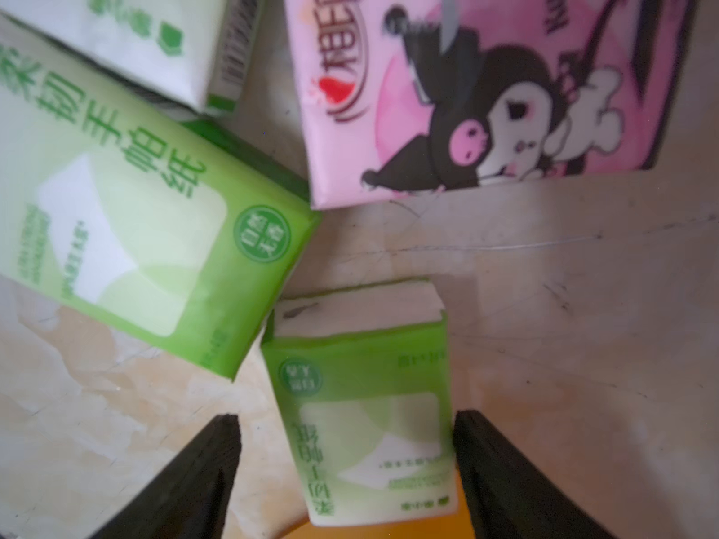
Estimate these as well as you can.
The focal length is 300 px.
Of the surface at (140, 231) and the surface at (431, 293), the shallower in depth is the surface at (140, 231).
The green pack near (362, 420) appears at a camera distance of 8.7 cm.
For the surface at (255, 377) versus the surface at (346, 328), the deeper object is the surface at (255, 377).
